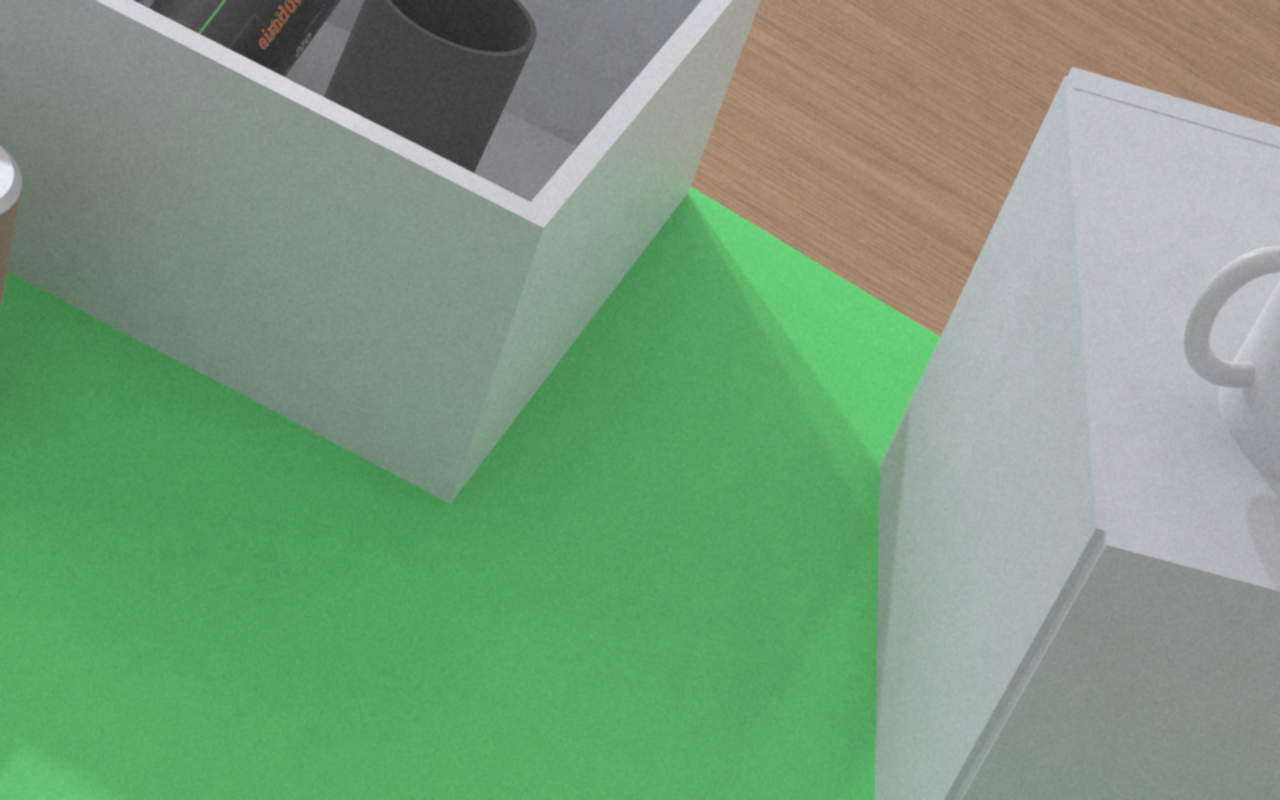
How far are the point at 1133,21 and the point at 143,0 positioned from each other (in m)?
2.112

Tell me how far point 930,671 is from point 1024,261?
185 mm

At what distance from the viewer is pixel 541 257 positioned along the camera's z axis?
1211 millimetres

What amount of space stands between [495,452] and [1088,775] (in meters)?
0.358

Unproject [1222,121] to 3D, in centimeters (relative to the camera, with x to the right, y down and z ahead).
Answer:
(26.1, -12.5, 124.9)

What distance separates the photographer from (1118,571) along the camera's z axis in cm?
102.2

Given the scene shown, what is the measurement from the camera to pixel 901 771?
120.0cm

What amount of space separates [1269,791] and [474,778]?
12.90 inches

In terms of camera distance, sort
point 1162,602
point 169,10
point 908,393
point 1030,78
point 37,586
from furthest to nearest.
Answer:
point 1030,78
point 908,393
point 169,10
point 37,586
point 1162,602

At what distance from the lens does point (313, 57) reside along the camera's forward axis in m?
1.507

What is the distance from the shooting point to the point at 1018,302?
1.215m

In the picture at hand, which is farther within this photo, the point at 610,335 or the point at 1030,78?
the point at 1030,78

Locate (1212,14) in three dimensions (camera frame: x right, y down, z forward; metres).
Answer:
(0.714, -0.481, 3.476)

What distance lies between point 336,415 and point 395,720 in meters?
0.169

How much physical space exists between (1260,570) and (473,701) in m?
0.357

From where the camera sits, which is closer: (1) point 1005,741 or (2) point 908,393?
(1) point 1005,741

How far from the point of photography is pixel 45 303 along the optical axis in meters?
1.313

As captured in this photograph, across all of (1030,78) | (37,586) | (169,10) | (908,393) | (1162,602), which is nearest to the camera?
(1162,602)

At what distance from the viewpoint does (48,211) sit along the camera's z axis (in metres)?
1.290

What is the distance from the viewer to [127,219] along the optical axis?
1.273 metres

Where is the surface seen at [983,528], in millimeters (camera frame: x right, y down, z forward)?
(145, 54, 1173)

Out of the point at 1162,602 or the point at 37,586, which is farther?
the point at 37,586

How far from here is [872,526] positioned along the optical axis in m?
1.364
